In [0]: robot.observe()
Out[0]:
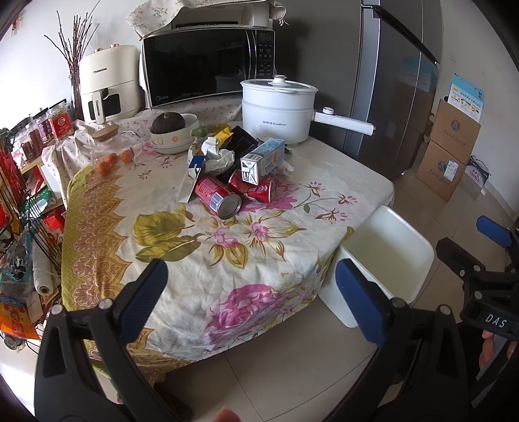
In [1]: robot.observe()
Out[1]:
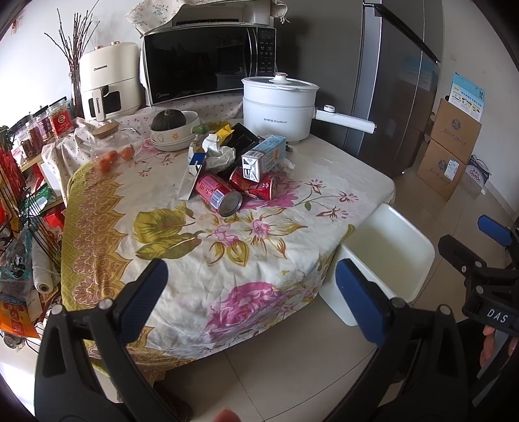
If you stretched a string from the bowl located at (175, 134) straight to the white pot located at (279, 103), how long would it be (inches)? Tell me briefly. I get 11.3 inches.
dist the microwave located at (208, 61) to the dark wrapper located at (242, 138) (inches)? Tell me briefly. Estimated: 13.4 inches.
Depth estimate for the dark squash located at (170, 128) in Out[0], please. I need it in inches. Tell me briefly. About 18.6 inches.
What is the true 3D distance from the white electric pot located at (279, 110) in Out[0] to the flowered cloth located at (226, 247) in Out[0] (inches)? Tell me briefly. 14.9 inches
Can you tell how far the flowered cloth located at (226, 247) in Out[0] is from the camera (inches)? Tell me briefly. 12.3 inches or so.
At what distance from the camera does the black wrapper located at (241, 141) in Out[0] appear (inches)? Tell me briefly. That's 17.1 inches.
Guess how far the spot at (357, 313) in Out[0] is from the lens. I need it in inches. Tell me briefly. Approximately 3.2 inches.
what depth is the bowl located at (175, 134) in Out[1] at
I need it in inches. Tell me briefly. It's about 18.6 inches away.
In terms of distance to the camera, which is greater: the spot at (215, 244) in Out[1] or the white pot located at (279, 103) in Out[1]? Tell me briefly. The white pot located at (279, 103) in Out[1] is further.
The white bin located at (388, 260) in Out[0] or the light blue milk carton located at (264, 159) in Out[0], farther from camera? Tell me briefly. The white bin is the farther one.
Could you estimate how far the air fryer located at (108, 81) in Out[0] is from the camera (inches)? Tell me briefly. 16.4 inches or so.
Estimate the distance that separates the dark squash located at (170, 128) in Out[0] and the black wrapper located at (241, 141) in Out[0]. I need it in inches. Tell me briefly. 8.5 inches
